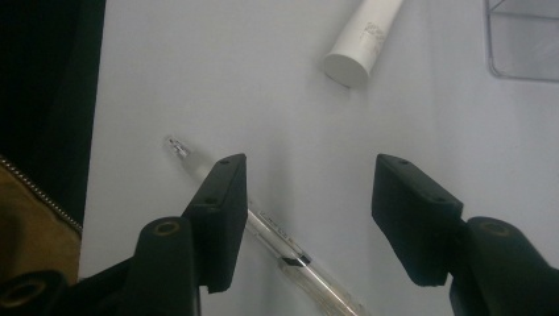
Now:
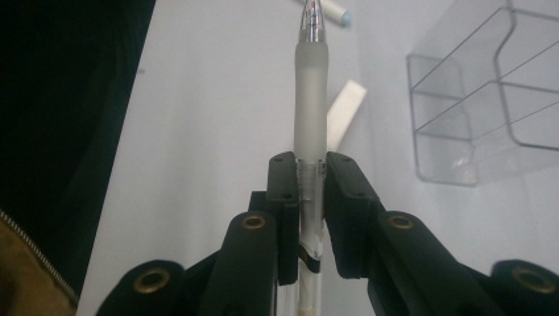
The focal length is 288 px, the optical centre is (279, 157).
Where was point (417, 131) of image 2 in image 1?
[491, 10]
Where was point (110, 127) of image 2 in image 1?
[86, 23]
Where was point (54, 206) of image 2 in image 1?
[35, 127]
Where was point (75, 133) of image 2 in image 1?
[43, 33]
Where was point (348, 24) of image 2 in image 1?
out of view
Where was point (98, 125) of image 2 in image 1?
[70, 22]
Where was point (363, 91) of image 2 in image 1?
out of view
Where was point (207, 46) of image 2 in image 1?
out of view
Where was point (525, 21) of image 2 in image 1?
out of view
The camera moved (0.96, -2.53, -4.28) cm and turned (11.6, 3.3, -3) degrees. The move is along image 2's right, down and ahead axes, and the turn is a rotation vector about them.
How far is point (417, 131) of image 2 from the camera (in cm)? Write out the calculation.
Match in image 1: (491, 10)
Lens distortion: small
With the camera's turn undone = (491, 10) rotated by (-11.6, -3.3, 3) degrees = (458, 91)
Parallax in x = 458 - 417 = 41 px
Pixels from centre = 458 - 279 = 179 px
Depth = (focal length × move right - pixels from centre × move ahead) / parallax = (288 × 0.96 - 179 × (-4.28)) / 41 = (276.48 - (-766.12)) / 41 = 1042.6 / 41 = 25.4 cm
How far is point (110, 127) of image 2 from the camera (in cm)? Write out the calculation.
Match in image 1: (86, 23)
Lens distortion: small
With the camera's turn undone = (86, 23) rotated by (-11.6, -3.3, 3) degrees = (82, 75)
Parallax in y = 75 - 127 = -52 px
Pixels from centre = 75 - 157 = -82 px
Depth = (focal length × move down - pixels from centre × move ahead) / parallax = (288 × (-2.53) - (-82) × (-4.28)) / (-52) = (-728.64 - 350.96) / (-52) = -1079.6 / (-52) = 20.8 cm
